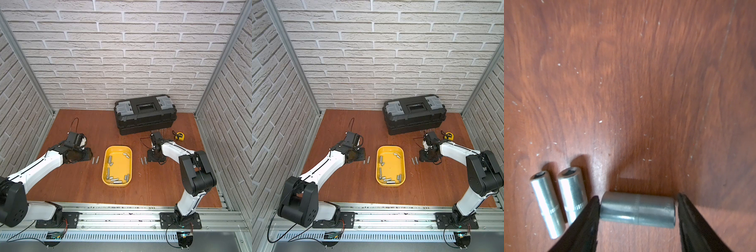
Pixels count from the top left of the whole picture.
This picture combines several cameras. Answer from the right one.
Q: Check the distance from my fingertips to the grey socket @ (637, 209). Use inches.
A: About 0.3 inches
